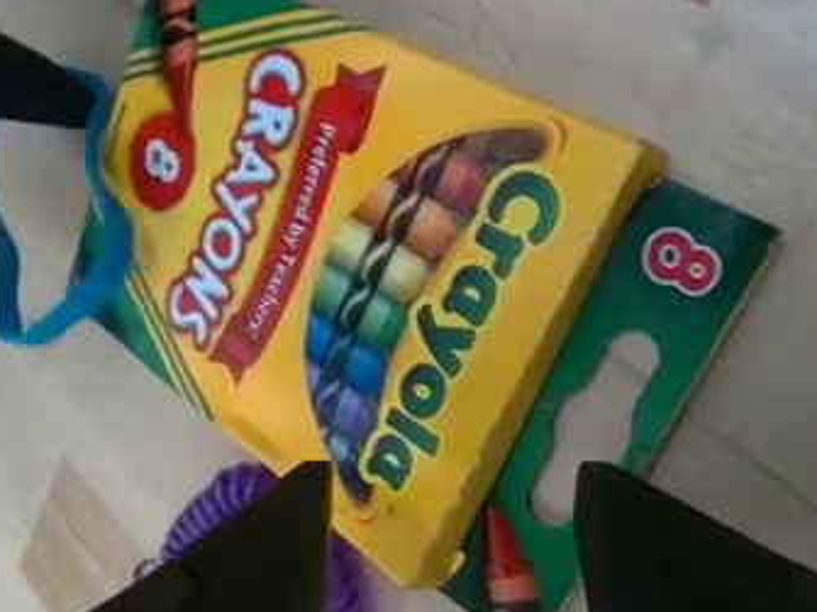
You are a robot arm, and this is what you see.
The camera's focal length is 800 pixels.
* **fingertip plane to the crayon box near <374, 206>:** 2 cm
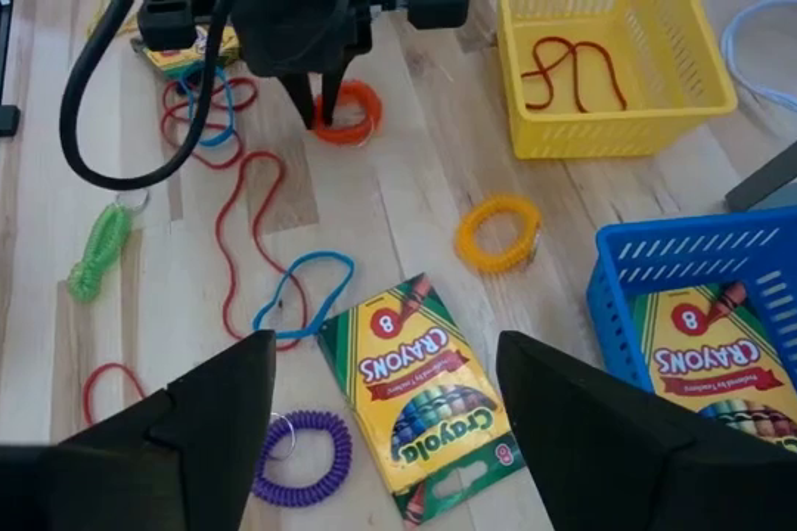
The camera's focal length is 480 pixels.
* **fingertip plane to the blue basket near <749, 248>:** 14 cm
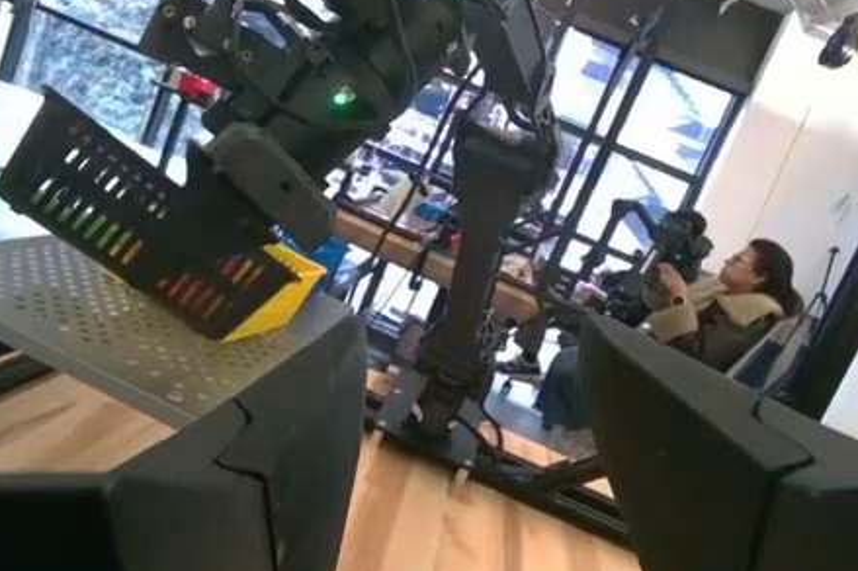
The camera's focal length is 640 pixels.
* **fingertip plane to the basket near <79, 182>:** 19 cm
